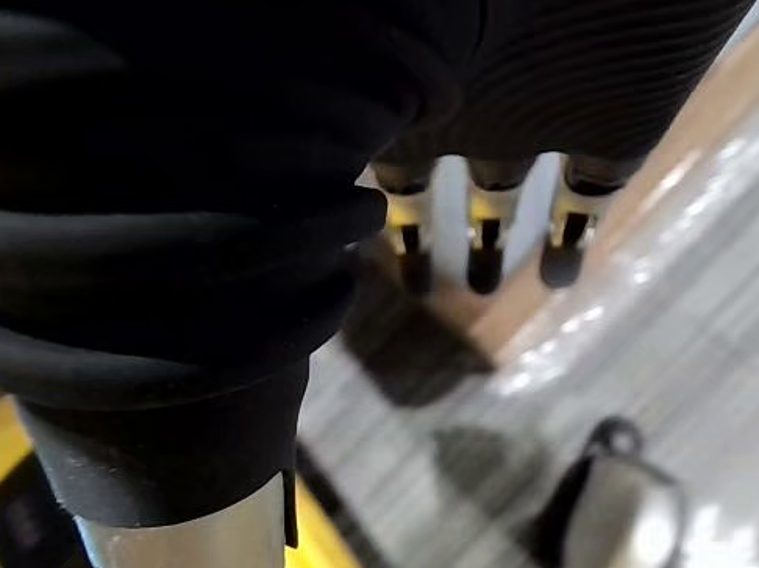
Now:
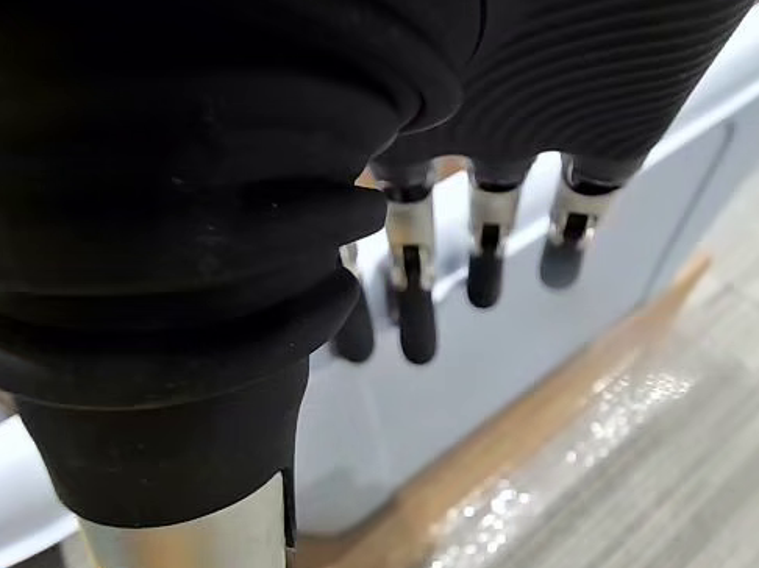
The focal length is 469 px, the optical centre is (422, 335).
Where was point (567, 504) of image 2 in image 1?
[691, 257]
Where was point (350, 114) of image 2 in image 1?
on the gripper
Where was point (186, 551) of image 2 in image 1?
on the gripper
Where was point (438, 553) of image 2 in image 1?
[566, 320]
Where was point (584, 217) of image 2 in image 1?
on the gripper
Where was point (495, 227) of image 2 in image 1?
on the gripper
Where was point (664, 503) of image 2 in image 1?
out of view
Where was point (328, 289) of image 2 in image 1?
on the gripper
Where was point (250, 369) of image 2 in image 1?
on the gripper
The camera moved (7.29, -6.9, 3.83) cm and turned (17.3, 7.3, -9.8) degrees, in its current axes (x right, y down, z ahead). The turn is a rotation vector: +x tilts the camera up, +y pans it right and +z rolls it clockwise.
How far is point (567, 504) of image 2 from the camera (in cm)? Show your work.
Same point in image 1: (691, 257)
Lens distortion: small
Corrected for the turn = (691, 257) rotated by (-17.3, -7.3, 9.8) degrees = (616, 439)
Disparity in y = 439 - 504 = -65 px
Pixels from centre = 439 - 335 = 104 px
Depth = (focal length × move down - pixels from centre × move ahead) / disparity = (469 × (-6.9) - 104 × 3.83) / (-65) = (-3236.1 - 398.32) / (-65) = -3634.42 / (-65) = 55.9 cm
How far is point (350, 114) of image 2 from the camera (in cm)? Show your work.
Same point in image 1: it moves with the camera, so can't triangulate
Depth ≈ 5.7 cm
